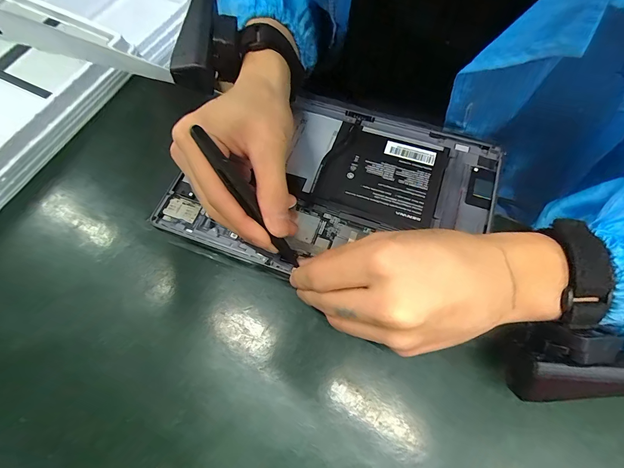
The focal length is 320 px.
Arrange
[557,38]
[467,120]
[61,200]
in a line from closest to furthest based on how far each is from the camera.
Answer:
[557,38], [467,120], [61,200]

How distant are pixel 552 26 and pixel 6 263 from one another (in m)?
0.428

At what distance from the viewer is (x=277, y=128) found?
0.212 meters

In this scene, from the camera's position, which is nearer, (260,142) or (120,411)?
(260,142)

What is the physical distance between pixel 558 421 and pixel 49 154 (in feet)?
1.593

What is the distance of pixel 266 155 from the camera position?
0.673 ft

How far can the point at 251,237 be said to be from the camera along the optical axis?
0.680 feet

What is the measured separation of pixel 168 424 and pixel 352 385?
0.134 meters

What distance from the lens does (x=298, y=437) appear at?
0.722ft

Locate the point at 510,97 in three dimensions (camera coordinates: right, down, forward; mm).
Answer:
(143, -98, 229)

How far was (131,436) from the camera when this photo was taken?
223 millimetres

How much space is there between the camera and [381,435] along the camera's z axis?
216 millimetres

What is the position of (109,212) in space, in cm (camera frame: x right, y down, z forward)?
(-19.1, -2.0, 29.9)

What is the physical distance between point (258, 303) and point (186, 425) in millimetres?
97

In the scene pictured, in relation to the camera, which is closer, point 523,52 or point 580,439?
point 523,52

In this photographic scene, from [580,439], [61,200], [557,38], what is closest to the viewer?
[557,38]

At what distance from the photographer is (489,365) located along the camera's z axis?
22.7 cm

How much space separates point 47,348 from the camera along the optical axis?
24.8 centimetres

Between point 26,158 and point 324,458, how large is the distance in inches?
14.43

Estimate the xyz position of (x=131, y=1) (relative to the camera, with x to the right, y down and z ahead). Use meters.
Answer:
(-0.369, -0.476, 0.652)

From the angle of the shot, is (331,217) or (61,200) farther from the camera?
(61,200)

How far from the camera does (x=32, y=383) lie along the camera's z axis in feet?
0.783

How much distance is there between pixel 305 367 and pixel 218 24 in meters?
0.266
